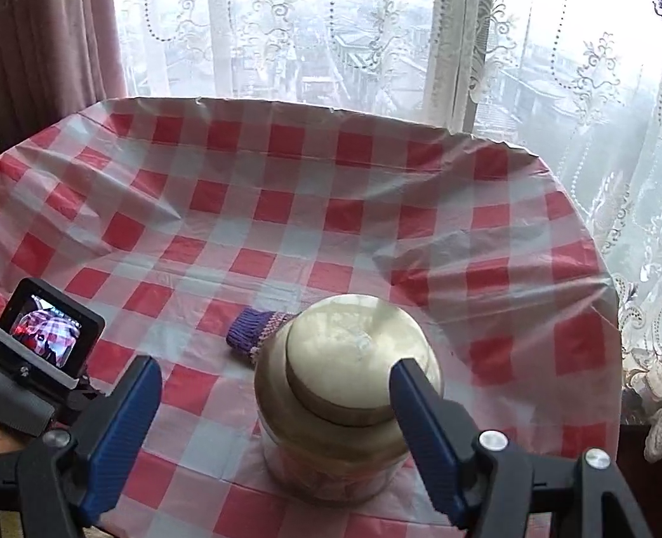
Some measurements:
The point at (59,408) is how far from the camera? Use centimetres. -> 23.5 centimeters
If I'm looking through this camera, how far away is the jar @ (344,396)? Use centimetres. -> 22.0 centimeters
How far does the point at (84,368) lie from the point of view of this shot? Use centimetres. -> 26.5 centimeters
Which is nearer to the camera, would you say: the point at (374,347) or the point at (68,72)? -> the point at (374,347)
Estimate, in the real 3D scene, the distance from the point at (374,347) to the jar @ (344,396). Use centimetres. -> 4.0 centimeters
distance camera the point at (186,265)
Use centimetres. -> 53.2 centimeters
